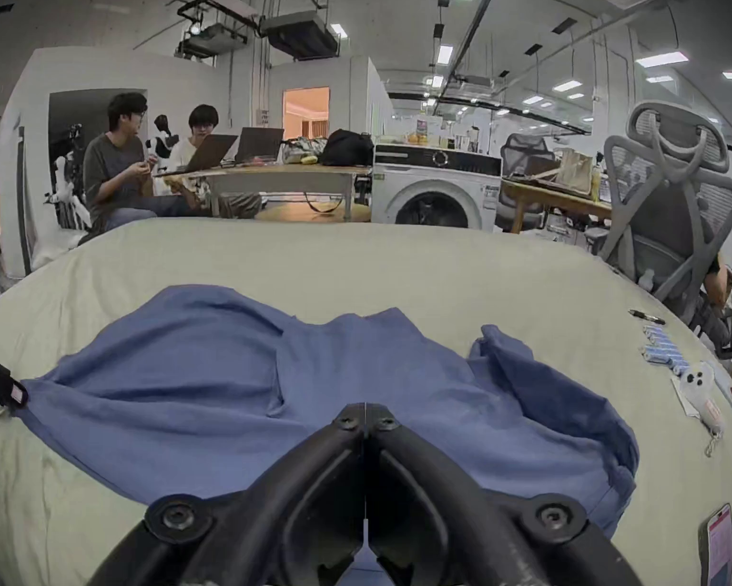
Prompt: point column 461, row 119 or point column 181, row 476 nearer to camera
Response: point column 181, row 476

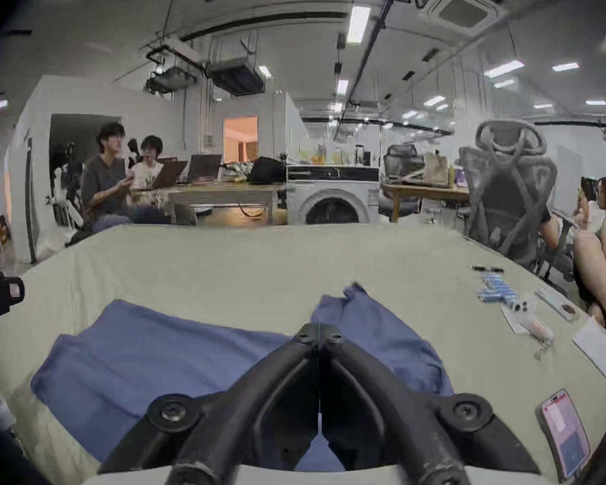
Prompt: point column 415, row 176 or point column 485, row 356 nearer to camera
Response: point column 485, row 356

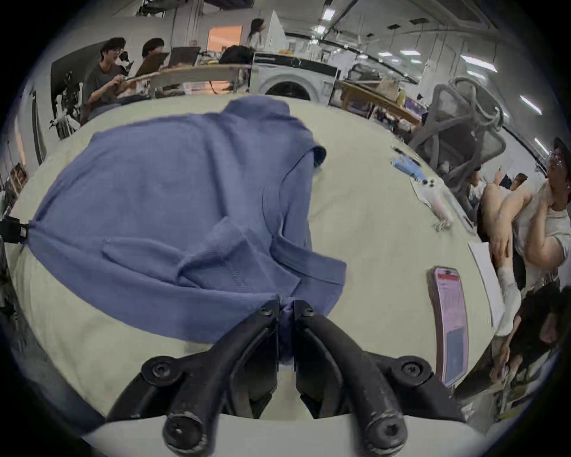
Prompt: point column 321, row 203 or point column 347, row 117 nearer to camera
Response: point column 321, row 203

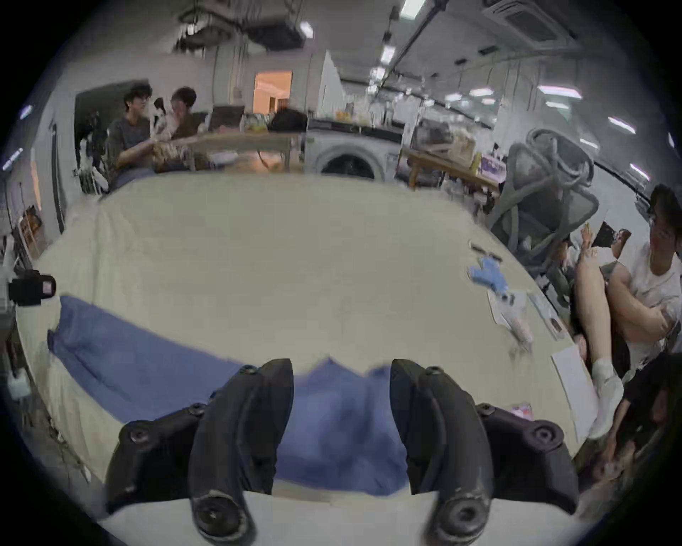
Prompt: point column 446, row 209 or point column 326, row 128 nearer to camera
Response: point column 446, row 209

